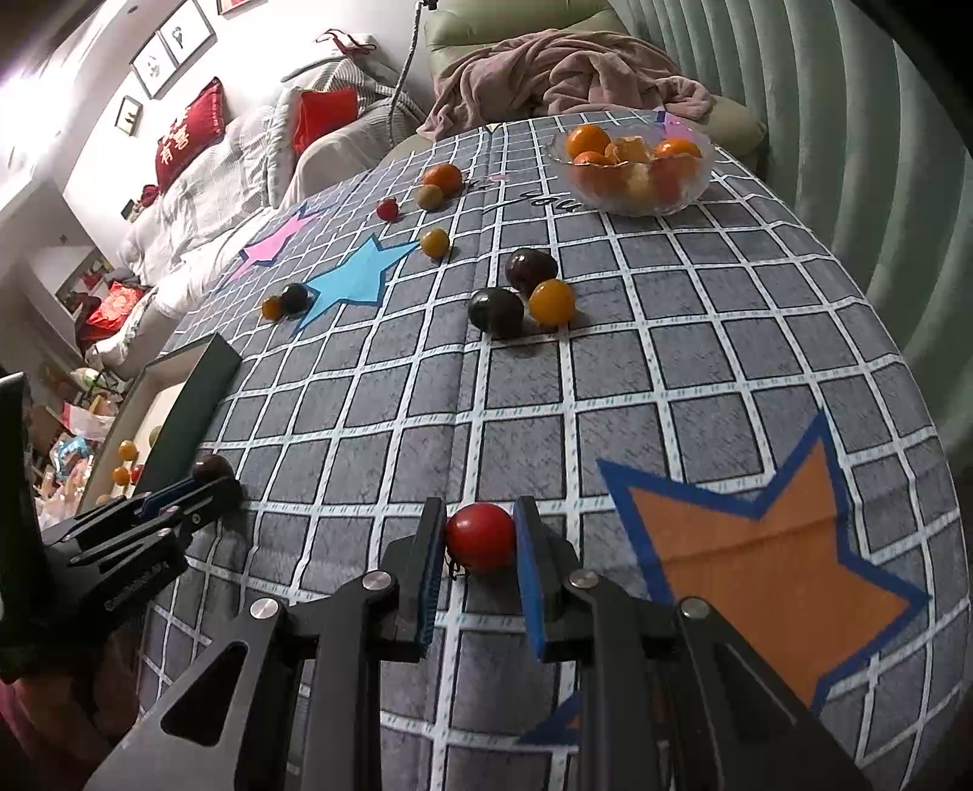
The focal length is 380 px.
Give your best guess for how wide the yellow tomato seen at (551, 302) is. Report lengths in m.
0.023 m
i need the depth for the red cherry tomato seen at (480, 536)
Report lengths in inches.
4.3 in
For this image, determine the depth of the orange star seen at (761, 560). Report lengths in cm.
9.3 cm
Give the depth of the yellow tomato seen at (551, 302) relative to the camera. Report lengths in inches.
6.7 in
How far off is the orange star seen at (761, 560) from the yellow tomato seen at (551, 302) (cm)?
14.3 cm
